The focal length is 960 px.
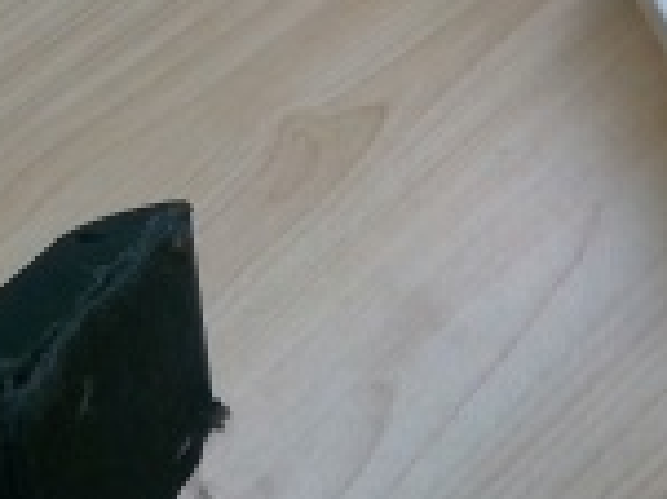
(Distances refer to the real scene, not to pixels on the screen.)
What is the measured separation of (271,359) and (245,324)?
0.012 m

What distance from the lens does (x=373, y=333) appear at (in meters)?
0.227

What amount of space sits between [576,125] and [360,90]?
61mm

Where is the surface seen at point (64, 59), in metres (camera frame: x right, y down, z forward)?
(-0.077, -0.056, 0.303)

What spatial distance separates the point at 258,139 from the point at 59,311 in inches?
7.31

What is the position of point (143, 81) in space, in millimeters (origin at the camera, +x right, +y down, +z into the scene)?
(-52, -48, 289)

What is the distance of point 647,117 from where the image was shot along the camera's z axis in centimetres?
23.0

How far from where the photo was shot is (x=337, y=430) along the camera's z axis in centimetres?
21.9

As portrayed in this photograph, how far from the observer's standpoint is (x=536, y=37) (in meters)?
0.253

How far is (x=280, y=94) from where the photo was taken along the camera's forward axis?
271 mm

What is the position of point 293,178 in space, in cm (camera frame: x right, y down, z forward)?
(-0.9, -1.8, 25.6)

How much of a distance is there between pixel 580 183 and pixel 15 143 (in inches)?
6.41

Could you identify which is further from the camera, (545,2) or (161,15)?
(161,15)

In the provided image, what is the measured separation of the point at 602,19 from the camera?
0.248m

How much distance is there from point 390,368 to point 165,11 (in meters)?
0.140

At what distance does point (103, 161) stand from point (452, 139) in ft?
0.324

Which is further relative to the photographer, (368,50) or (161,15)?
(161,15)

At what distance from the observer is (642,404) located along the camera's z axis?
19.8cm

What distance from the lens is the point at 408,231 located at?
0.778ft

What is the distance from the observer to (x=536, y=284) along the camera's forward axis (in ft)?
0.718
